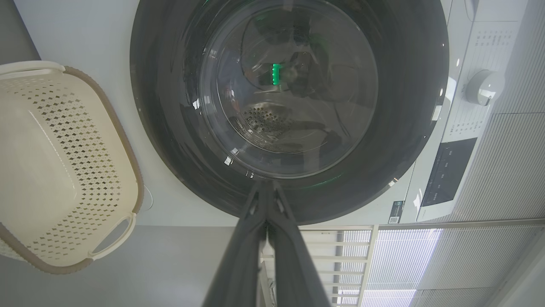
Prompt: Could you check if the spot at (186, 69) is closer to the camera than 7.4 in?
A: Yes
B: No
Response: B

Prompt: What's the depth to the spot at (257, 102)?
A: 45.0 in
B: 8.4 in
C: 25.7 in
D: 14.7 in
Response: D

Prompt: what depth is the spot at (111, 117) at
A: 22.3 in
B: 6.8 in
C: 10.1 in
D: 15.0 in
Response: D

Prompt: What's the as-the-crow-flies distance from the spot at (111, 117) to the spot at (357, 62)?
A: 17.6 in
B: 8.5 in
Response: A

